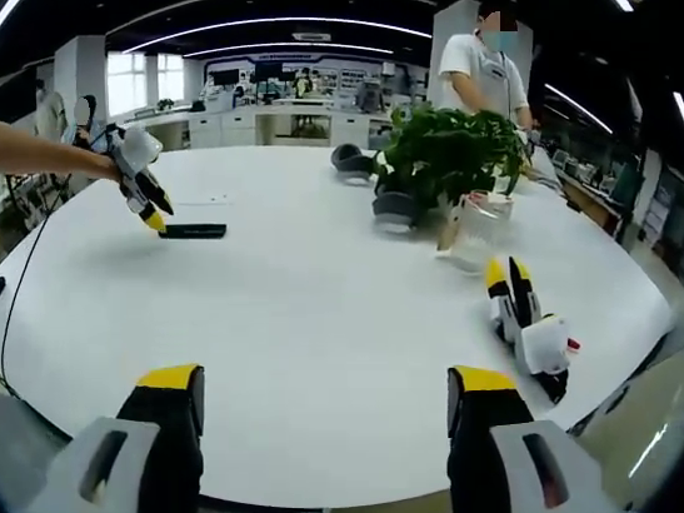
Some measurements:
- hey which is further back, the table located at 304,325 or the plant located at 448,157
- The plant.
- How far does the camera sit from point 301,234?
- About 50.1cm.
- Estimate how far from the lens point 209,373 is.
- About 25.2cm.
